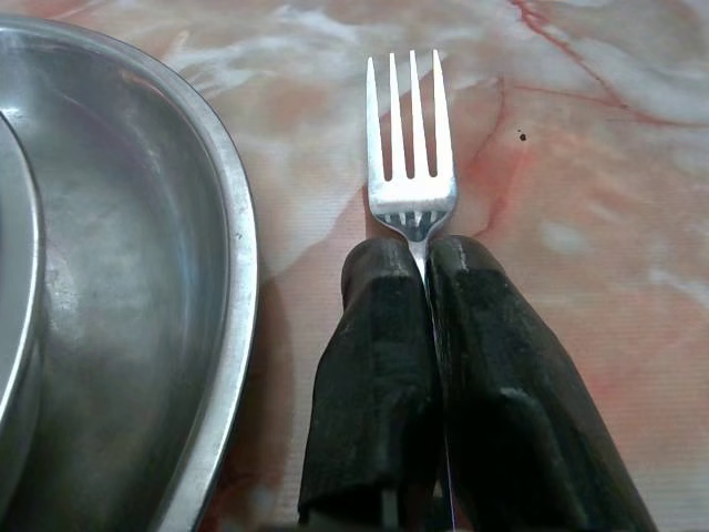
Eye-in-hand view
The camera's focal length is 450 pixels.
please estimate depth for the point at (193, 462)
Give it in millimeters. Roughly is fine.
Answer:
Around 66 millimetres.
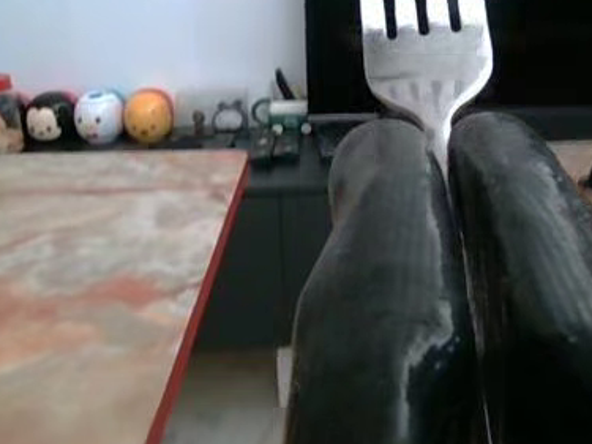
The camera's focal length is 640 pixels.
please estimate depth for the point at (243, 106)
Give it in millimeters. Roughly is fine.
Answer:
Around 1450 millimetres.
